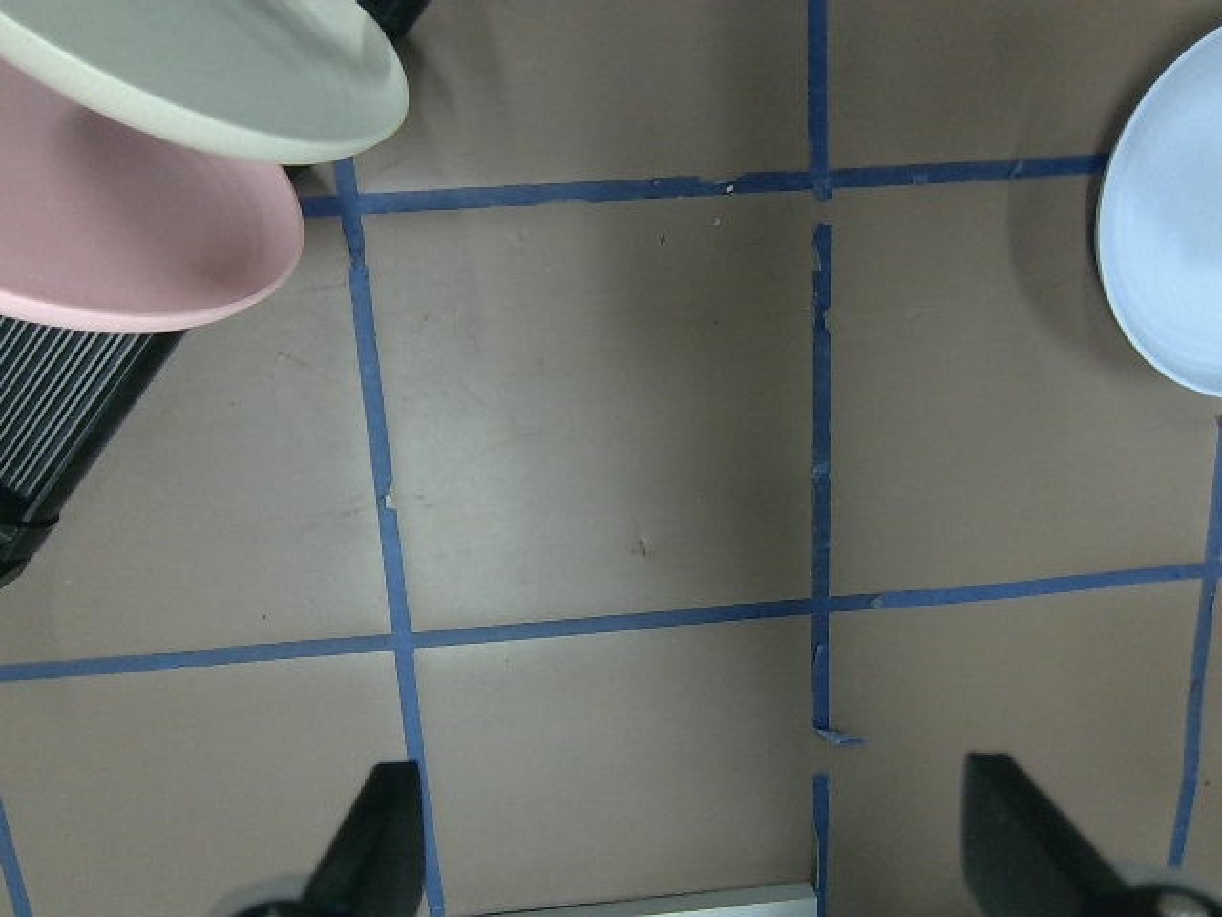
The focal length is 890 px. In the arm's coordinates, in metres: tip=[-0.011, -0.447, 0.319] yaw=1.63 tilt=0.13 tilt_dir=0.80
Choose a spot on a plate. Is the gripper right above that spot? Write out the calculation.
Plate: at (273, 81)
Going straight down, the gripper lands at: (589, 443)
Error right in the image ≈ -0.125 m
Error up in the image ≈ 0.168 m
Image right, in the arm's axes = (cos(yaw), sin(yaw)) = (cos(1.63), sin(1.63)) = (-0.059, 0.998)
Image up, in the arm's axes = (-sin(yaw), cos(yaw)) = (-0.998, -0.059)
Move = error right × image right + error up × image up = -0.125 × (-0.059, 0.998) + 0.168 × (-0.998, -0.059) = (-0.160, -0.135) m
New position = tip + move = (-0.011, -0.447) + (-0.160, -0.135) = (-0.171, -0.582) m
Distance to move = √((-0.160)² + (-0.135)²) = 0.209 m
Lined up (within 0.02 m)? 0.209 ≥ 0.02, so no
